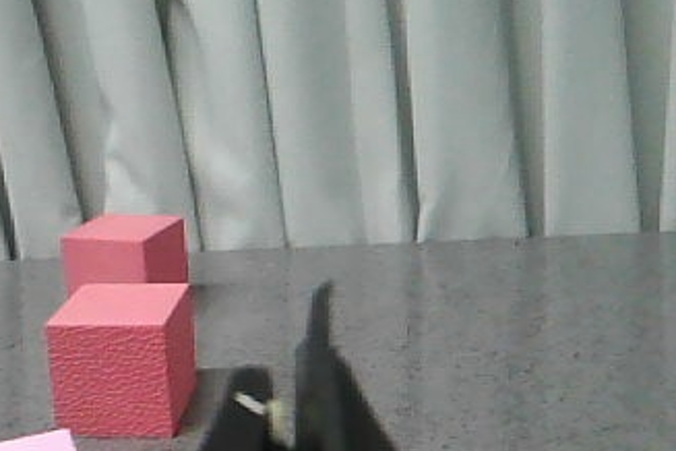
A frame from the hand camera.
Straight-line range from the fingertips to the pink cube @ (x=120, y=336): 0.391 m.
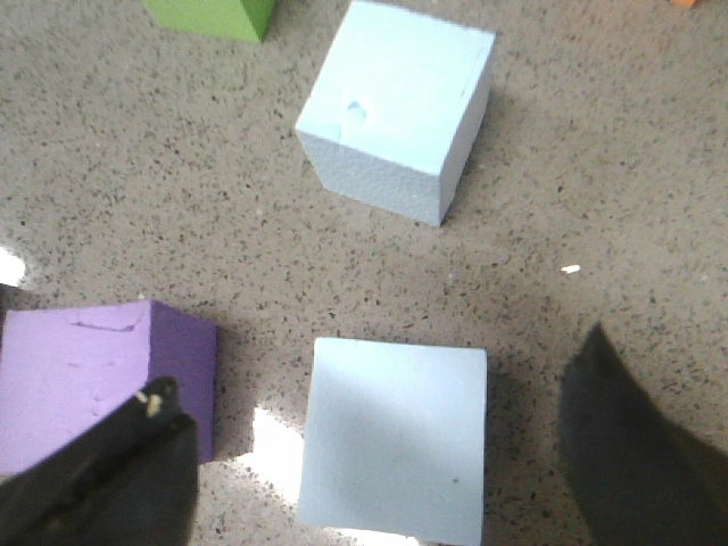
Straight-line range from the fingertips to the purple cube: 0.136 m.
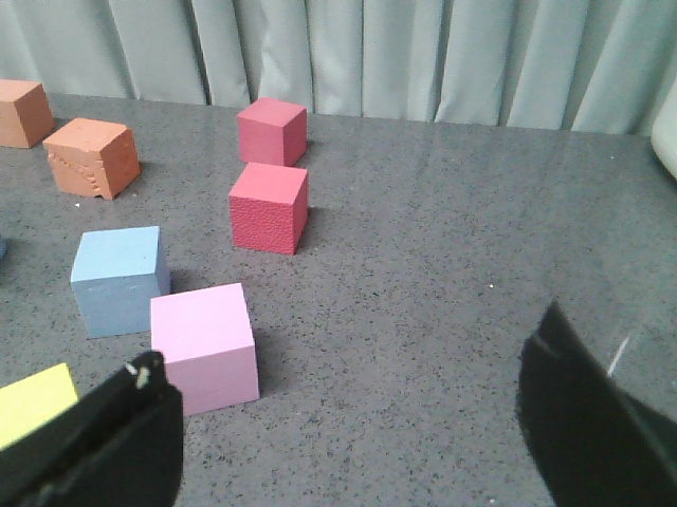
Straight-line range from the fingertips to the pink cube @ (x=201, y=330): 0.245 m.
